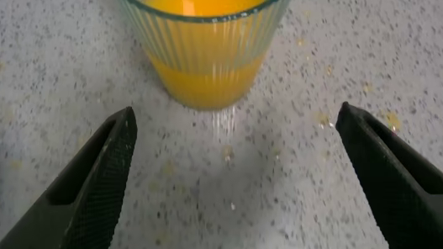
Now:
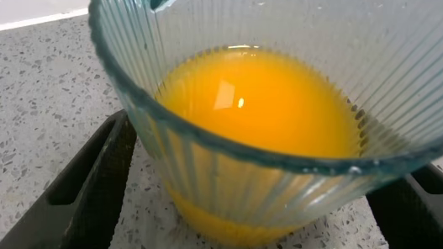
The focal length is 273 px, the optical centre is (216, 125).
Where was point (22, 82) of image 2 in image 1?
[31, 12]
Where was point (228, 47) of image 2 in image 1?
out of view
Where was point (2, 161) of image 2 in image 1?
[39, 73]
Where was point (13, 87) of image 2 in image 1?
[26, 17]
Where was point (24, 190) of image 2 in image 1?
[61, 90]
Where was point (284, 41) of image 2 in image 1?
out of view
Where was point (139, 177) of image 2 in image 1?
[138, 73]
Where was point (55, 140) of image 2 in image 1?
[71, 54]
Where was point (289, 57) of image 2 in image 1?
out of view
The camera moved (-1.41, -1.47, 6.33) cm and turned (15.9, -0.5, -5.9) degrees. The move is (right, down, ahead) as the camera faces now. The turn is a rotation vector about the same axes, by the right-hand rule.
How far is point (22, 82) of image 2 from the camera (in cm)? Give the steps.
Match in image 1: (31, 12)
Lens distortion: small
With the camera's turn undone = (31, 12) rotated by (-15.9, 0.5, 5.9) degrees = (56, 77)
Shift in x = 56 − 22 = 34 px
Pixels from centre = 56 − 216 = -160 px
Depth = (focal length × move right − pixels from centre × move ahead) / shift = (273 × (-1.41) − (-160) × 6.33) / 34 = (-384.93 − (-1012.8)) / 34 = 627.87 / 34 = 18.5 cm
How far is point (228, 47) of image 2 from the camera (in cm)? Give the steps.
Match in image 1: out of view, so can't triangulate
Estimated depth ≈ 11.5 cm
